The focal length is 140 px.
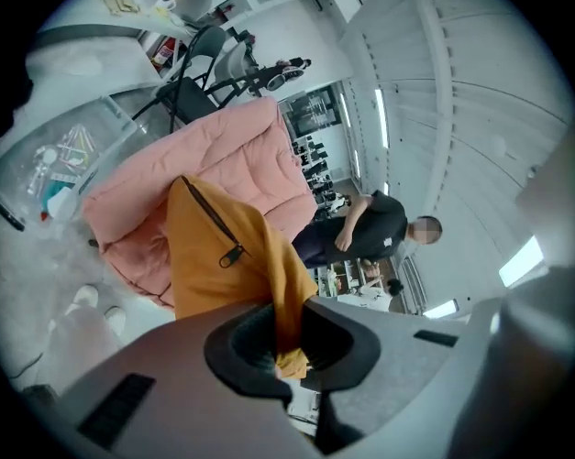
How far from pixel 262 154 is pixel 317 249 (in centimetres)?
72.9

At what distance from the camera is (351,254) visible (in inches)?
37.91

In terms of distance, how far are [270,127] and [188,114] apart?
0.521m

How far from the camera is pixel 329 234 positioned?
38.37 inches

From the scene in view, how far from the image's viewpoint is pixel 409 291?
294.0 cm

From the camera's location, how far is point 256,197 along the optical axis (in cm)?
67.5

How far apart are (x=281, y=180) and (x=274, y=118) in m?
0.290

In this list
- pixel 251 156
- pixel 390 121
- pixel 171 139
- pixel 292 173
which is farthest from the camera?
pixel 390 121

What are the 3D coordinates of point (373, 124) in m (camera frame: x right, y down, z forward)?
(2.500, -3.072, 3.079)

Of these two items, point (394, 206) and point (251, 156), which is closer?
point (251, 156)

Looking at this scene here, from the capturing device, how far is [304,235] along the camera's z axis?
1.029m

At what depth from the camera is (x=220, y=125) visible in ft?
1.222

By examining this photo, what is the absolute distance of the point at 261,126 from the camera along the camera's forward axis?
1.636 ft

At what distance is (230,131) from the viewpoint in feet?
1.368

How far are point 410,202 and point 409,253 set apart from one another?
1.373 meters

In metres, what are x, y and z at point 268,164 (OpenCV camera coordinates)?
(-0.088, -0.298, 0.598)

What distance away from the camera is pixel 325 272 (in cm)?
435.7

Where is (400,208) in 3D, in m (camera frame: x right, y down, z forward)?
(0.798, -0.150, 0.823)

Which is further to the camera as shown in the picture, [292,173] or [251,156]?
[292,173]

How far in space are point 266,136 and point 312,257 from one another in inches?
33.54

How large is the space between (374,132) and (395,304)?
5.194 meters

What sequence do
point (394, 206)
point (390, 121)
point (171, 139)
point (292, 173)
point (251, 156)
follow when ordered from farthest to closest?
point (390, 121) > point (394, 206) > point (292, 173) > point (251, 156) > point (171, 139)
